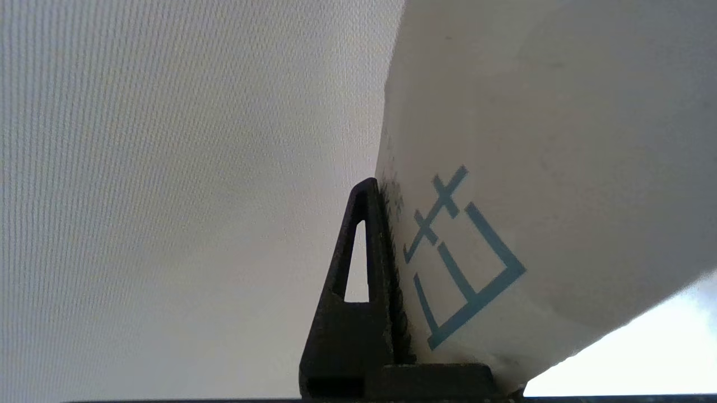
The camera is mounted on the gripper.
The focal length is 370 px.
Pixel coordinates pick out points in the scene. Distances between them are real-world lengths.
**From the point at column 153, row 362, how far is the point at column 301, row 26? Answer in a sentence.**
The point at column 301, row 26 lies at a distance from the point at column 153, row 362 of about 22.0 centimetres.

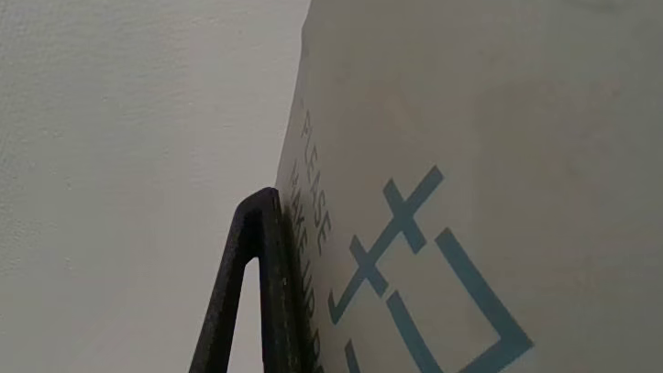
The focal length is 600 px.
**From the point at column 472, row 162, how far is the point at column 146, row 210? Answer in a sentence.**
The point at column 146, row 210 lies at a distance from the point at column 472, row 162 of about 15.9 centimetres.

